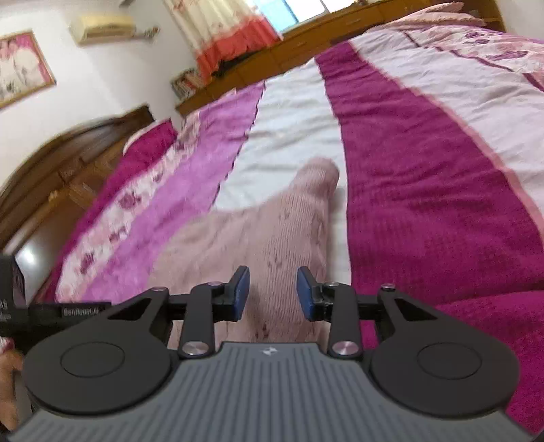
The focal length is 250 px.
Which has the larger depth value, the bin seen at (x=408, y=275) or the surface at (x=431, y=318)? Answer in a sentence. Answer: I can't find the bin in this picture.
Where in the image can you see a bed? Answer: (x=425, y=204)
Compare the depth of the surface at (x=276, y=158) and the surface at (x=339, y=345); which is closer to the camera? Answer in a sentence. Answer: The surface at (x=339, y=345) is the nearer one.
